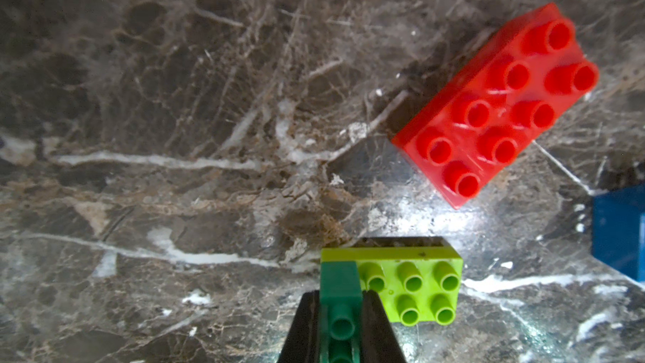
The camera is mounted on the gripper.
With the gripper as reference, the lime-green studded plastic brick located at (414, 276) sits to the right.
